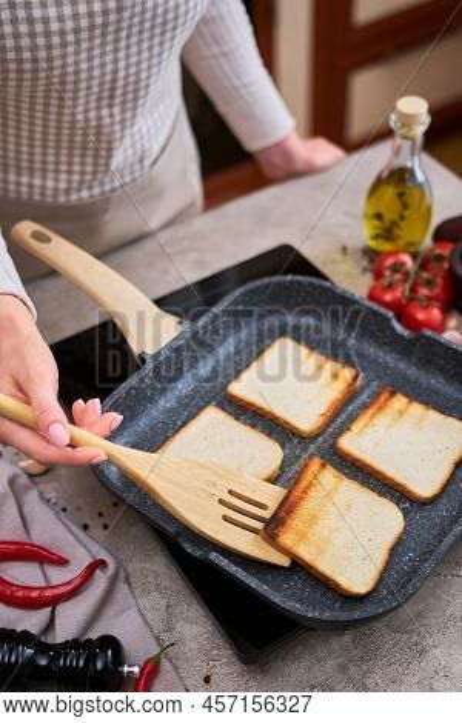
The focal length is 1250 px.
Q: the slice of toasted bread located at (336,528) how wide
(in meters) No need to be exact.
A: About 0.10 m
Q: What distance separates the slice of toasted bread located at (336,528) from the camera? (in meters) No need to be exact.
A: About 1.08 m
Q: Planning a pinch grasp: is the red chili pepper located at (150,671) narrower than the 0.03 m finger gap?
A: Yes
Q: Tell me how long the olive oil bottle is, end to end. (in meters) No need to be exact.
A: About 0.17 m
